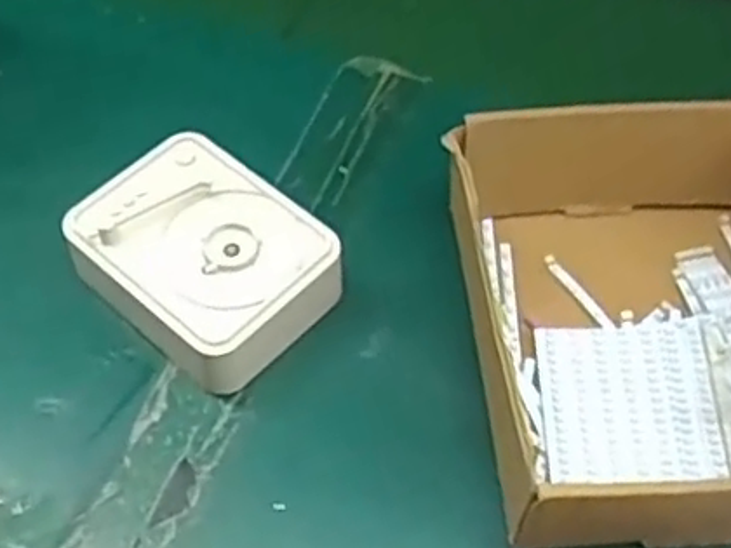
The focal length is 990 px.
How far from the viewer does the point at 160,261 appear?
1.637 feet

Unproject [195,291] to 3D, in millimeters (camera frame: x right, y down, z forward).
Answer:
(-86, 9, 496)

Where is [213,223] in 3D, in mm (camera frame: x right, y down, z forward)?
(-79, -26, 510)

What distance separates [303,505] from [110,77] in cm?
32.2

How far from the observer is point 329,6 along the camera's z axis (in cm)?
70.4

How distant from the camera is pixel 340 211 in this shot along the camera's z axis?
1.898 ft

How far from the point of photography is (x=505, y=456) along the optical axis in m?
0.486

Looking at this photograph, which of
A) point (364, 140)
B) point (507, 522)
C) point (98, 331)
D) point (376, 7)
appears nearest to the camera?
point (507, 522)

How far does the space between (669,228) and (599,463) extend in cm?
15.3

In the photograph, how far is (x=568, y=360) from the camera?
1.673 ft

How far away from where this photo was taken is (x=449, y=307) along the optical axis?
21.38 inches

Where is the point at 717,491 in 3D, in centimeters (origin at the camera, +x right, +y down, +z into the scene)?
(14.3, 8.8, 40.5)

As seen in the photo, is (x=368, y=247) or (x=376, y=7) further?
(x=376, y=7)

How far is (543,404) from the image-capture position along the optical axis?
0.496 m

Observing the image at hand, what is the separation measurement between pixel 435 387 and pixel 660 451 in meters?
0.114

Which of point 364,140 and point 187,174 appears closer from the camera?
point 187,174

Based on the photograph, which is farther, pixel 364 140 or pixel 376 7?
pixel 376 7

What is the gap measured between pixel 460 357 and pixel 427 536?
102mm

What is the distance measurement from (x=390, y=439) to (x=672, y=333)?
0.515ft

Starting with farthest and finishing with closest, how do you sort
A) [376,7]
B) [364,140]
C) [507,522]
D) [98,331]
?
[376,7] → [364,140] → [98,331] → [507,522]

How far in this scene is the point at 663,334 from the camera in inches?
20.37

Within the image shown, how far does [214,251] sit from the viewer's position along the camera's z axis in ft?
1.652

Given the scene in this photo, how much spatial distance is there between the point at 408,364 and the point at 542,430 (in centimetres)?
7.8
